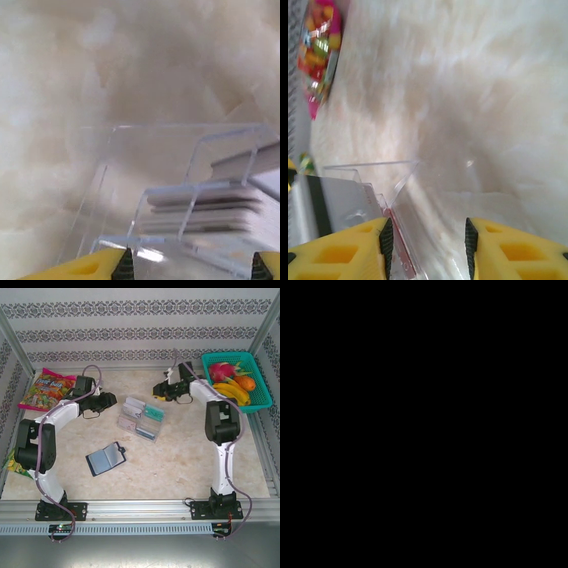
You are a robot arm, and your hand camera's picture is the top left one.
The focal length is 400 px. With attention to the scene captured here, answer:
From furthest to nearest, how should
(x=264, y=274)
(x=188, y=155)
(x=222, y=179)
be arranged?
(x=188, y=155), (x=222, y=179), (x=264, y=274)

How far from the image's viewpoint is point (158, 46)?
231mm

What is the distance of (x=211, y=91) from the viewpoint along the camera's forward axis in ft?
0.84

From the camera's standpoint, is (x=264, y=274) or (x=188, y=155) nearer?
(x=264, y=274)

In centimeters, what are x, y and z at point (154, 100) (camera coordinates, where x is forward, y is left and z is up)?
(23.1, -0.9, 2.3)

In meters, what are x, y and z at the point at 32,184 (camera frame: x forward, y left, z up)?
(0.191, 0.048, -0.020)

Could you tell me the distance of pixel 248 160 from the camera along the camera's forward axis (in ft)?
0.48

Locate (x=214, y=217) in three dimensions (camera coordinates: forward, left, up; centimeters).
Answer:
(13.8, -2.6, -2.7)

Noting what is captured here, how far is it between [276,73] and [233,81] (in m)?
0.05

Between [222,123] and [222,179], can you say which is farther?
[222,123]

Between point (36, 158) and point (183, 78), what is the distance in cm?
10.1

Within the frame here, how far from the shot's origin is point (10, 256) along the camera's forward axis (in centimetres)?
18.6

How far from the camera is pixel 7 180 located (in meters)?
0.18

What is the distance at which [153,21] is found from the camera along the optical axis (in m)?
0.23

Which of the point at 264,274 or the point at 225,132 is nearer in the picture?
the point at 264,274

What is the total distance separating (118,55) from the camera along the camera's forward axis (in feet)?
0.71

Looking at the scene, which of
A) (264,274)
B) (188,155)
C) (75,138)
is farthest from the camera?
(188,155)

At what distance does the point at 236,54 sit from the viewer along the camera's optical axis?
270mm

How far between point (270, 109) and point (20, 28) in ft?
0.62

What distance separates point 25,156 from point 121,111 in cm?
5.6

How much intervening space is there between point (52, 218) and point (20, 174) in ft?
0.09

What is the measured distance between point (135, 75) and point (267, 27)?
0.424 feet

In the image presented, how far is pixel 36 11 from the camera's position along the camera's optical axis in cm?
19.0
